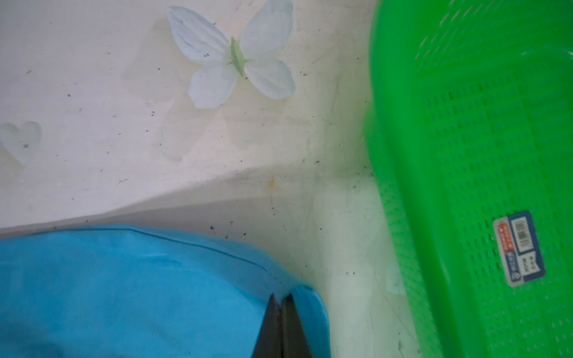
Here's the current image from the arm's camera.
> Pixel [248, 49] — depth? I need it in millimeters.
171
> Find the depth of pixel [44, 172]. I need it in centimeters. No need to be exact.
17
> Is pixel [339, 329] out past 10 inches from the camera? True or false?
False.
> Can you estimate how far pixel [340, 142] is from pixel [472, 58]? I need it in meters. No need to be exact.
0.12
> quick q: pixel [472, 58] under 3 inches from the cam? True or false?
False.
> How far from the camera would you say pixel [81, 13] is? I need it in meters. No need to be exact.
0.17
